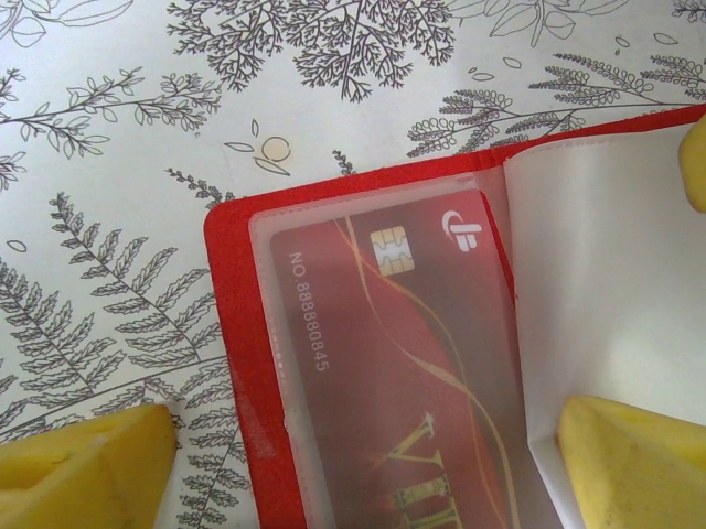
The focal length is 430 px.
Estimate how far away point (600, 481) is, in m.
0.078
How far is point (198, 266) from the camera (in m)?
0.106
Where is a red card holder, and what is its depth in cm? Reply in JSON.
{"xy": [228, 245], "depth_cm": 10.4}
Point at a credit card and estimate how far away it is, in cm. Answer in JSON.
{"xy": [400, 344], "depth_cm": 10.1}
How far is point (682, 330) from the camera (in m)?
0.090
